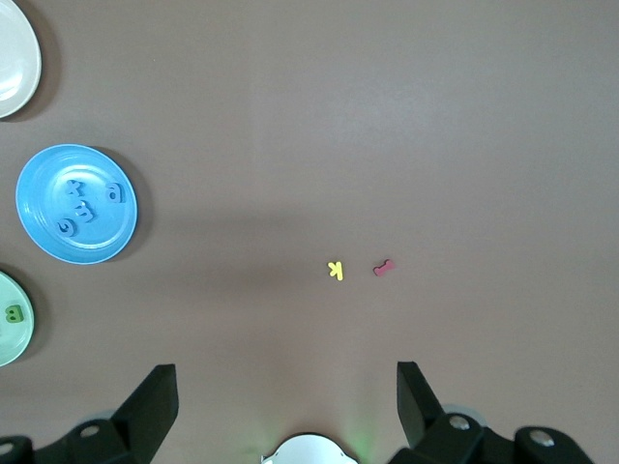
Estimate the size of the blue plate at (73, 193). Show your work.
True size ≈ 19.8 cm
Edges: (31, 159), (121, 249)
Apparent size = sqrt((121 - 31)^2 + (249 - 159)^2) = 127 px
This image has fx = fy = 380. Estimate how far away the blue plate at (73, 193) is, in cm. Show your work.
Depth = focal length * true size / apparent size = 380 * 19.8 / 127 = 59.2 cm
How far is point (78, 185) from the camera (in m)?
0.61
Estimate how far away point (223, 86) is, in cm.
58.9
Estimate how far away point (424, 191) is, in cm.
61.7
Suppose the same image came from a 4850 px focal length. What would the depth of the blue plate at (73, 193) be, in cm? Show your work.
Depth = focal length * true size / apparent size = 4850 * 19.8 / 127 = 756.1 cm
